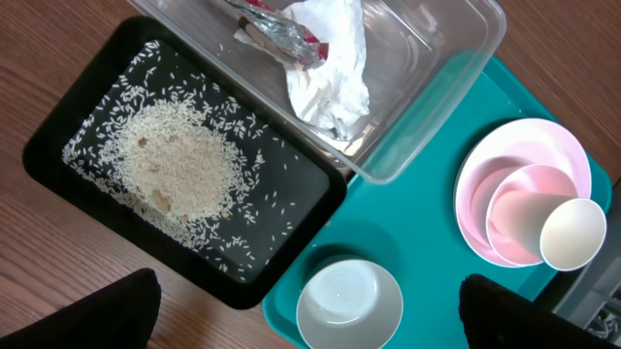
end effector lateral offset to the small white cup at column 350, row 301:
right by 49 mm
end effector lateral offset to the pale pink round plate at column 531, row 141:
right by 272 mm
the shallow black rectangular tray at column 141, row 29 depth value:
315 mm
the small white cup at column 350, row 301 depth value:
389 mm
the shallow black rectangular tray at column 141, row 29 L-R distance from jaws:
left by 172 mm
remaining stroke from the jaw tips to the pale pink round plate at column 531, row 141:
296 mm
